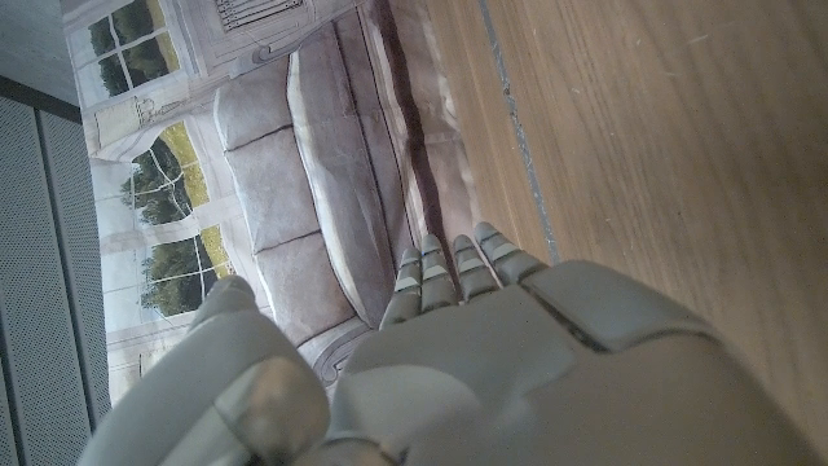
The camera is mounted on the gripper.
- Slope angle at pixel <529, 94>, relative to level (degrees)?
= 0
